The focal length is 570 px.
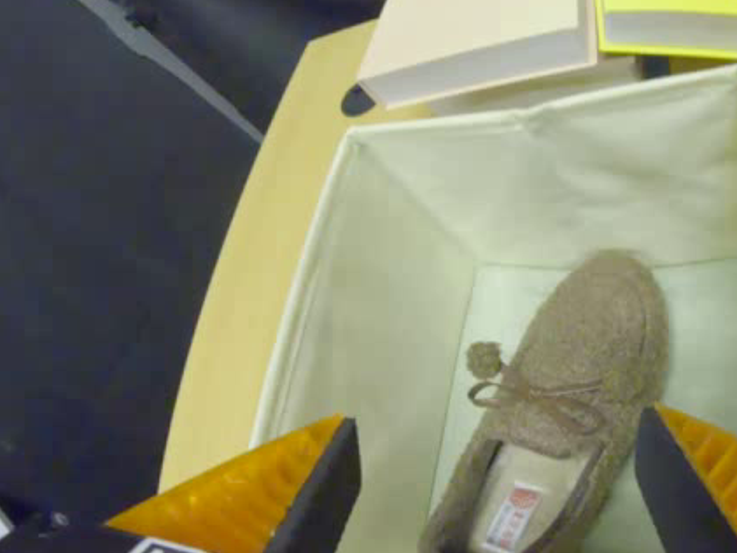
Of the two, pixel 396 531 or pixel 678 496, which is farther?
pixel 396 531

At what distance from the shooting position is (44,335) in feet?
2.483

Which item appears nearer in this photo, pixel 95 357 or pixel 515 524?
pixel 515 524

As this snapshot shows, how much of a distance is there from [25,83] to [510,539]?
32.85 inches

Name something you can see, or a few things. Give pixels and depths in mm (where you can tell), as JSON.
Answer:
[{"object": "open storage box", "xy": [403, 261], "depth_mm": 310}, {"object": "brown shoe", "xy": [562, 401]}]

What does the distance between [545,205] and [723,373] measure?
14.9cm

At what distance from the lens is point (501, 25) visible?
331mm

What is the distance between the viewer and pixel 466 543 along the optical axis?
0.291 metres

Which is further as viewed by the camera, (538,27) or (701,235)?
(538,27)

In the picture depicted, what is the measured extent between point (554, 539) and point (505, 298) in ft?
0.592

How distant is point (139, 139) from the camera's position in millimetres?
814

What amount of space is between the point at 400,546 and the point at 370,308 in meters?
0.170

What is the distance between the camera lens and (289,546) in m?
0.099

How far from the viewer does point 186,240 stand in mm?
898

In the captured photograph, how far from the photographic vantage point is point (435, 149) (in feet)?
0.872

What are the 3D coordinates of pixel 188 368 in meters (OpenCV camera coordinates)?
(-0.175, 0.103, 0.529)

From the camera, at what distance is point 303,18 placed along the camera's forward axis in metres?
0.737

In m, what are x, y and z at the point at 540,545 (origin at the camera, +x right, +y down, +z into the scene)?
(0.077, 0.159, 0.253)
